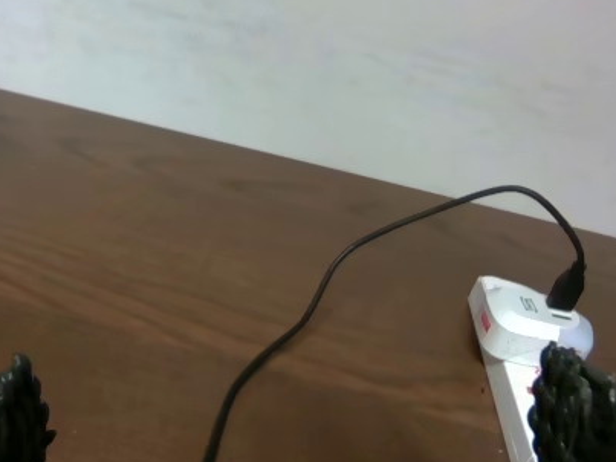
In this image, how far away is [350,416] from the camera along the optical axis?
301mm

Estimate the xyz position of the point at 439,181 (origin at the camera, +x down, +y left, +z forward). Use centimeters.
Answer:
(-6.1, -16.1, 62.1)

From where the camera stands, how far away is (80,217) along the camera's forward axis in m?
0.429

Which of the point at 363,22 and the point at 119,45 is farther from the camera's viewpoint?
the point at 119,45

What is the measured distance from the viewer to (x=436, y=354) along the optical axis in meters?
0.364

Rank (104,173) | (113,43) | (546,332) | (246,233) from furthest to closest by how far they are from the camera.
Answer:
1. (113,43)
2. (104,173)
3. (246,233)
4. (546,332)

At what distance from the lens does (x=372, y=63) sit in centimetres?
56.2

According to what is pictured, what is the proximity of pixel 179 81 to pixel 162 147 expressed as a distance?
8.5 centimetres

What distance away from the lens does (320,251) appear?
453 mm

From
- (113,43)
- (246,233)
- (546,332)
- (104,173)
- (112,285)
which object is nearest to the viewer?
(546,332)

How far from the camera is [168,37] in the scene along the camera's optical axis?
0.570m

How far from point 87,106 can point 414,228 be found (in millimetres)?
437

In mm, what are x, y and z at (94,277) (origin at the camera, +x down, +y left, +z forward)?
(35, 161, 365)

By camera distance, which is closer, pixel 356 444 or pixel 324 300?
pixel 356 444

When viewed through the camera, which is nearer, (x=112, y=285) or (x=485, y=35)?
(x=112, y=285)

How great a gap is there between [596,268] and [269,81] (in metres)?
0.406

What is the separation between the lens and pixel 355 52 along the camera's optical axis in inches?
21.98

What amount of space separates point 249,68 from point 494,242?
0.335 meters

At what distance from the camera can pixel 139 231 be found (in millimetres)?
427

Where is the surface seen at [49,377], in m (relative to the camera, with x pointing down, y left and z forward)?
(0.086, 0.152, 0.283)

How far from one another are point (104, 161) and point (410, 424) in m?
0.411

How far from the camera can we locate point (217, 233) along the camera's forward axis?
44.7 centimetres

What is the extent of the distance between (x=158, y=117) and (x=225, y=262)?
11.64 inches
